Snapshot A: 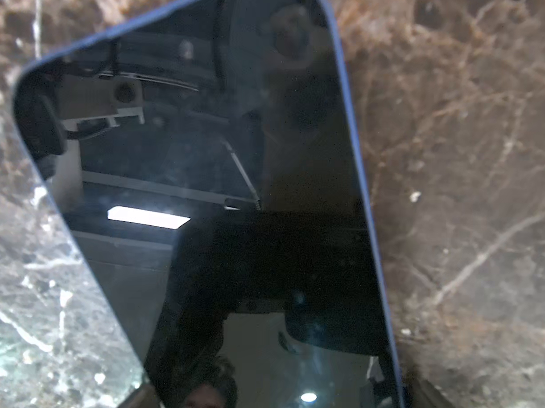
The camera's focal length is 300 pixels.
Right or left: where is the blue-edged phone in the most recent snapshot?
Left
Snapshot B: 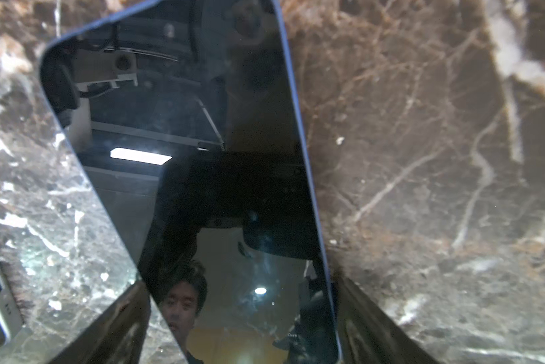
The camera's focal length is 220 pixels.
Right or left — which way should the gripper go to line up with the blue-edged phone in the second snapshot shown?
Left
